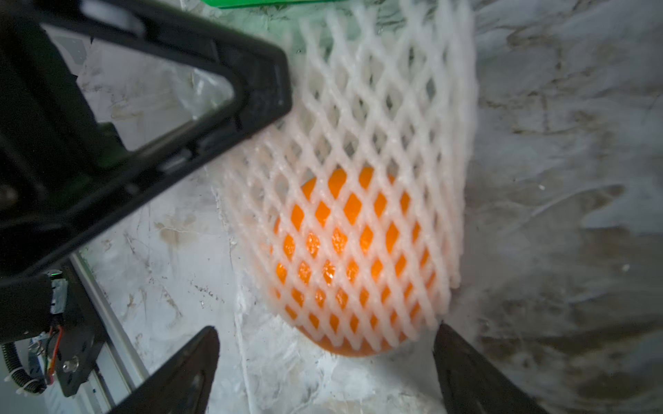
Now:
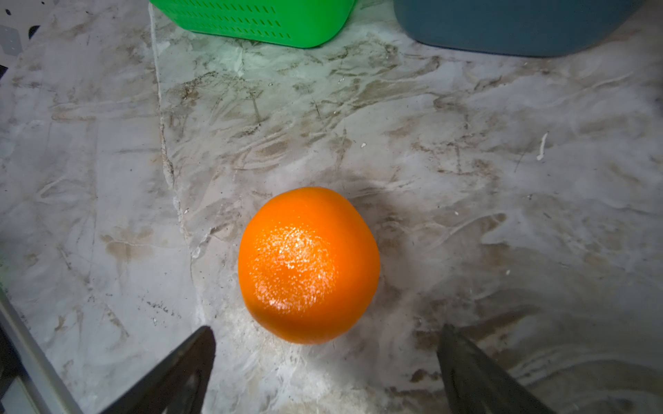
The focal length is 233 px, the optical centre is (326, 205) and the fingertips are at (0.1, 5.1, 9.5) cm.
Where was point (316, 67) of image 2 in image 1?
[349, 21]
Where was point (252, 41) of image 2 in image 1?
[277, 4]
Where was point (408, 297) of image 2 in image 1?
[471, 294]
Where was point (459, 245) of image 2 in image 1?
[546, 230]
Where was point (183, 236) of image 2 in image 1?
[222, 222]
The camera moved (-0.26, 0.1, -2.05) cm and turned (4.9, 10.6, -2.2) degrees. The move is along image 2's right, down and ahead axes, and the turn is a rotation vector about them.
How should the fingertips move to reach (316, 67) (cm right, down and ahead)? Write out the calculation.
Match in image 1: (349, 21)
Lens distortion: small
Corrected for the turn = (349, 21) rotated by (-4.9, -10.6, 2.2) degrees = (312, 52)
Shift in y = 52 − 67 = -15 px
Pixels from centre = 52 − 205 = -153 px
Depth = (focal length × move down − pixels from centre × move ahead) ÷ shift = (233 × 0.1 − (-153) × (-2.05)) ÷ (-15) = (23.3 − 313.65) ÷ (-15) = -290.35 ÷ (-15) = 19.4 cm
Right of the camera ≈ -0.8 cm
Down from the camera ≈ -10.8 cm
Offset = (right, down, depth) − fingertips = (-0.8, -10.8, 19.4) − (0.1, 5.1, 9.5) = (-0.9, -15.9, 9.9) cm
Between the fingers? no
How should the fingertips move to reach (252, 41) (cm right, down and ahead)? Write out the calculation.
Match in image 1: (277, 4)
Lens distortion: small
Corrected for the turn = (277, 4) rotated by (-4.9, -10.6, 2.2) degrees = (242, 25)
Shift in y = 25 − 41 = -16 px
Pixels from centre = 25 − 205 = -180 px
Depth = (focal length × move down − pixels from centre × move ahead) ÷ shift = (233 × 0.1 − (-180) × (-2.05)) ÷ (-16) = (23.3 − 369) ÷ (-16) = -345.7 ÷ (-16) = 21.6 cm
Right of the camera ≈ -6.9 cm
Down from the camera ≈ -14.3 cm
Offset = (right, down, depth) − fingertips = (-6.9, -14.3, 21.6) − (0.1, 5.1, 9.5) = (-7.0, -19.4, 12.1) cm
Between the fingers? no
